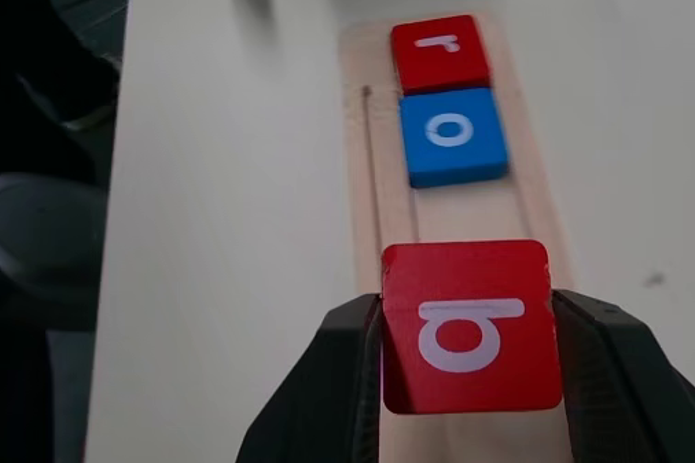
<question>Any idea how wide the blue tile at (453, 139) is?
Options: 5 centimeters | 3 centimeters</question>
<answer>3 centimeters</answer>
